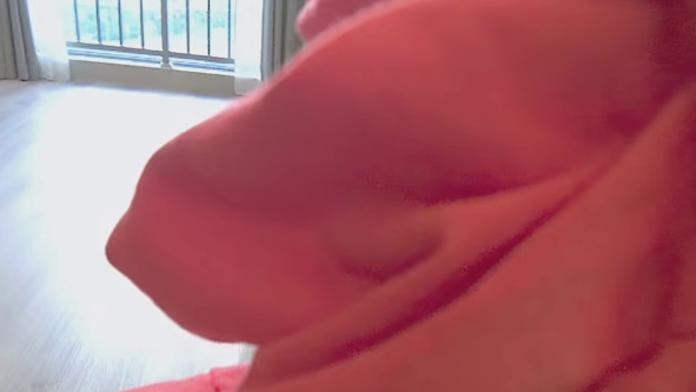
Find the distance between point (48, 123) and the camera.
approximately 252 centimeters
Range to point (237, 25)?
approximately 363 centimeters
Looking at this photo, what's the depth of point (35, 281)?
approximately 124 centimeters
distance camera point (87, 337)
approximately 106 centimeters
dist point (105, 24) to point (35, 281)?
approximately 266 centimeters
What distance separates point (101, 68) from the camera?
approximately 353 centimeters
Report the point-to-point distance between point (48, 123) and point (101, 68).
approximately 111 centimeters
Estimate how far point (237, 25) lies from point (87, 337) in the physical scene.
approximately 286 centimeters
